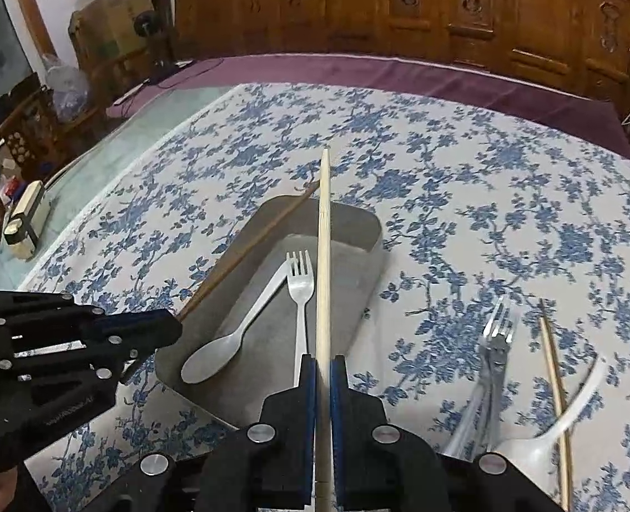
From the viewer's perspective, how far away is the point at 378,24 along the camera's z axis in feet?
3.429

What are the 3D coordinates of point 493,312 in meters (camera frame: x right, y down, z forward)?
(0.159, 0.048, 0.271)

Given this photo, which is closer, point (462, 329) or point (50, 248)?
point (462, 329)

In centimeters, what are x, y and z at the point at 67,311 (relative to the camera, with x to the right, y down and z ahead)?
(-14.3, 2.9, 15.7)

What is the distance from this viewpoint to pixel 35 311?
147 mm

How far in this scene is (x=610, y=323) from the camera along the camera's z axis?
23.4 centimetres

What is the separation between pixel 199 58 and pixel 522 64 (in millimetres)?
1533

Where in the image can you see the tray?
[369,264]

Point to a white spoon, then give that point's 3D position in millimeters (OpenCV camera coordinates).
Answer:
[535,447], at (166, 140, 186)

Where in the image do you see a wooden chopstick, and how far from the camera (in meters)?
(557, 395), 0.206 meters

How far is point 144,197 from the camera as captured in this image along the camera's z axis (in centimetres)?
48.6

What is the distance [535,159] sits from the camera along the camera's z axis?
1.337 feet

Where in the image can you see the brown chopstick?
(247, 252)

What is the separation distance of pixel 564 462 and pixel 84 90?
2112mm

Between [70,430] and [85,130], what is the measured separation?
1.897 m

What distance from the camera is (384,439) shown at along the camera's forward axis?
2.90 inches

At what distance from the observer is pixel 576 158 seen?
15.81 inches

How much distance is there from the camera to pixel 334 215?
0.324m

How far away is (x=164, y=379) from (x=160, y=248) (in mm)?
213

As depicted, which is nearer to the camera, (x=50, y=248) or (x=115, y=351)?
(x=115, y=351)

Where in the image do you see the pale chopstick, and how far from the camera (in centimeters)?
(324, 252), 16.9 centimeters

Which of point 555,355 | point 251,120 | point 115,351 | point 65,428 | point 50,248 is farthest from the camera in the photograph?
point 251,120
